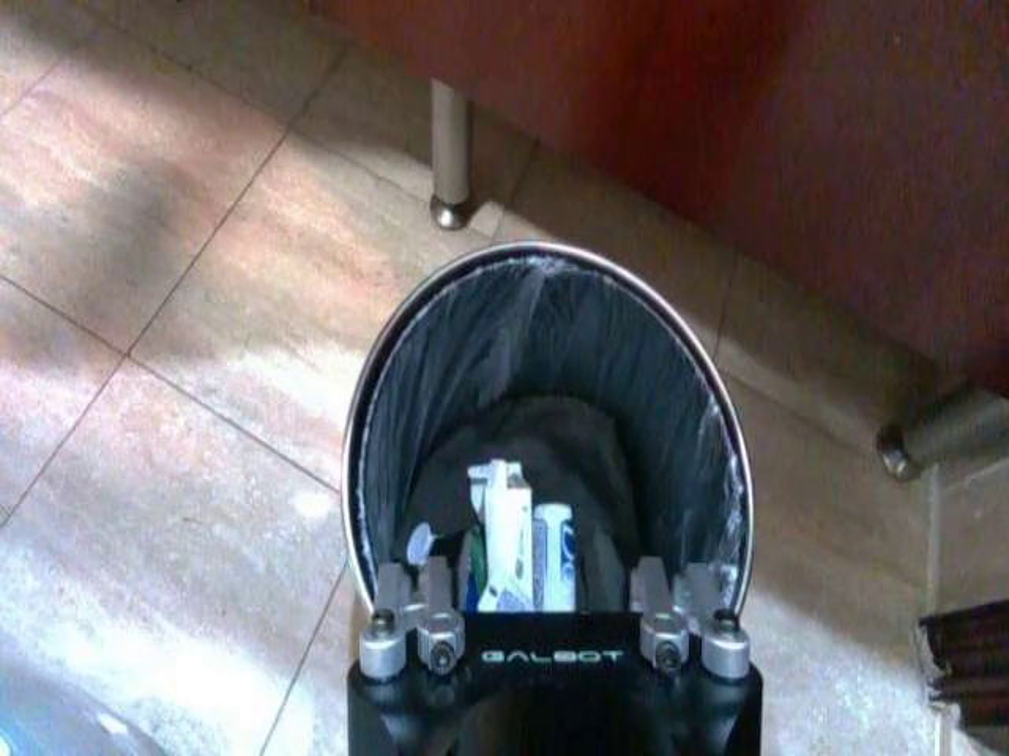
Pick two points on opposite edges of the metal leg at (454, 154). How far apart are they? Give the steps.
Actual span ≈ 4.7 cm
Opposite edges: (431, 154), (470, 154)
Apparent span = 470 − 431 = 39 px
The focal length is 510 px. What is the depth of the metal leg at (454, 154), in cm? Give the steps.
Depth = focal length × actual span ÷ apparent span = 510 × 4.7 ÷ 39 = 61.5 cm
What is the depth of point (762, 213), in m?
0.437
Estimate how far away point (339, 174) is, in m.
0.693
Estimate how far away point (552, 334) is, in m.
0.400
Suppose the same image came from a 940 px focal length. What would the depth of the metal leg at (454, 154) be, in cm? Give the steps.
Depth = focal length × actual span ÷ apparent span = 940 × 4.7 ÷ 39 = 113.3 cm
